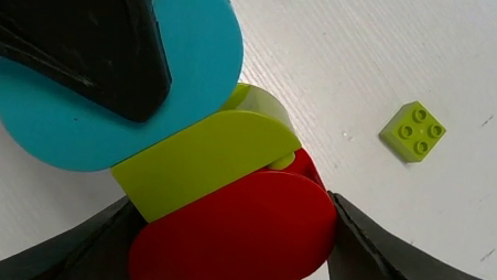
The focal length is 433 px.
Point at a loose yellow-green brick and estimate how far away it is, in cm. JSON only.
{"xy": [413, 129], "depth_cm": 30.4}
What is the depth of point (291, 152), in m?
0.12
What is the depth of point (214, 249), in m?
0.12
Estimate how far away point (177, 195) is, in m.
0.12
